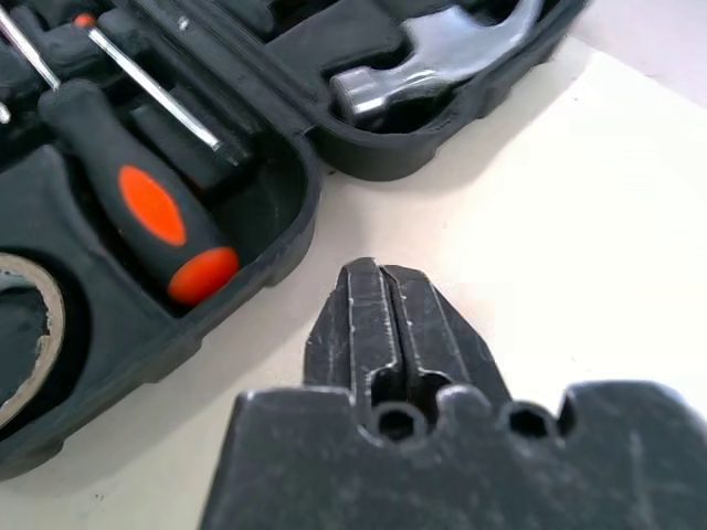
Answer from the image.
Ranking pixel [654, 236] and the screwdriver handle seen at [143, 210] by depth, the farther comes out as pixel [654, 236].
